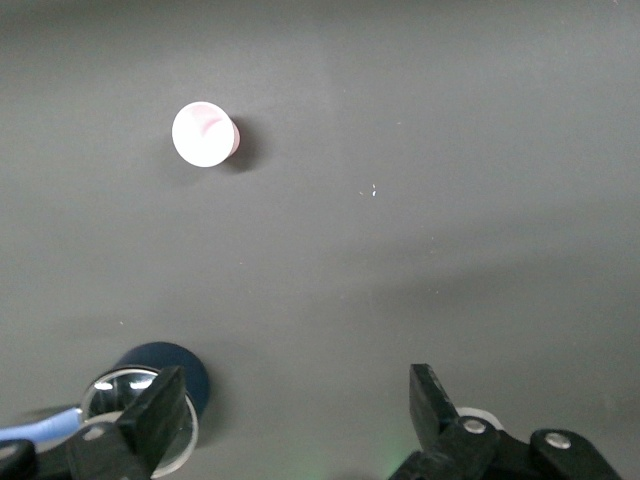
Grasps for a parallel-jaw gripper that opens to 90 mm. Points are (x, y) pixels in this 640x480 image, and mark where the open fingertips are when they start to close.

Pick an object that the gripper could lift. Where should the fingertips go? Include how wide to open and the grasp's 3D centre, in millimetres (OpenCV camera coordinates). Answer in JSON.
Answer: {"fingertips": [[207, 170], [216, 100]], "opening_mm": 90, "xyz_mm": [-147, -142, 509]}

